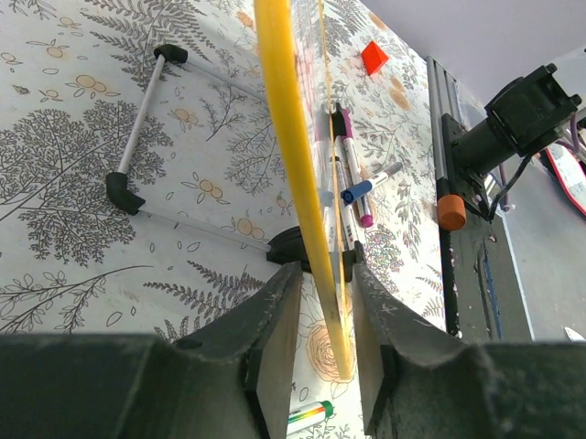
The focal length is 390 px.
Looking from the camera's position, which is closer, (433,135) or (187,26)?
(187,26)

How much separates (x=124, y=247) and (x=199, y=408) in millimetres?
180

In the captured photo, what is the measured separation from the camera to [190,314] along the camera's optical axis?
8.37 inches

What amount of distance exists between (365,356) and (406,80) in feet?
1.932

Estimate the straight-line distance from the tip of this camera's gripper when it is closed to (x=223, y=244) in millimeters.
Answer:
114

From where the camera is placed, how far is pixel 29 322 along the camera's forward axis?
173 mm

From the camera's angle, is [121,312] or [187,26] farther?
[187,26]

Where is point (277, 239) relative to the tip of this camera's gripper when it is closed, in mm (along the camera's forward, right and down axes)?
(107, -21, -8)

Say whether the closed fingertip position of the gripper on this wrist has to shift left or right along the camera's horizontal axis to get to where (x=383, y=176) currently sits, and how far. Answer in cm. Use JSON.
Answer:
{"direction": "right", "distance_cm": 7.4}

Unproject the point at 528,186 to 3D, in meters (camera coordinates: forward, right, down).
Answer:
(0.682, 0.433, -0.062)

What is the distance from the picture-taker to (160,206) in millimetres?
238

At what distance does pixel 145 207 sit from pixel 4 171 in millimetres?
64

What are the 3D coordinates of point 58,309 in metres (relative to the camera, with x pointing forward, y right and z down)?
(0.181, -0.102, 0.040)

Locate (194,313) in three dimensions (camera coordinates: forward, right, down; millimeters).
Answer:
(214, -52, 50)

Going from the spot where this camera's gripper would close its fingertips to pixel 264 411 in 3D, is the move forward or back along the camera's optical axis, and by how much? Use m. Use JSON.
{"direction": "back", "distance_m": 0.074}

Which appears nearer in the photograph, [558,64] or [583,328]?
[558,64]

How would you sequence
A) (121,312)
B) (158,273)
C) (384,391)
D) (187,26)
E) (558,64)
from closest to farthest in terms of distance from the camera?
(384,391) → (121,312) → (158,273) → (187,26) → (558,64)

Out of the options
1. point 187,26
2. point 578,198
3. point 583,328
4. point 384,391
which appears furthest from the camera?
point 578,198

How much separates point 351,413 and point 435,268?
185 millimetres

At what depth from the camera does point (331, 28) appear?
53.2cm

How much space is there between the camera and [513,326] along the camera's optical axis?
39.0 cm

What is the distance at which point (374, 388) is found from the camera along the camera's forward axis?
0.243ft

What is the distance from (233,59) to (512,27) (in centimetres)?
59.9

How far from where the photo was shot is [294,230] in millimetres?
248

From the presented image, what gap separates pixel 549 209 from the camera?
0.684 m

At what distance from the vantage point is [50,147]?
219 mm

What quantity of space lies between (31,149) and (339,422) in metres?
0.223
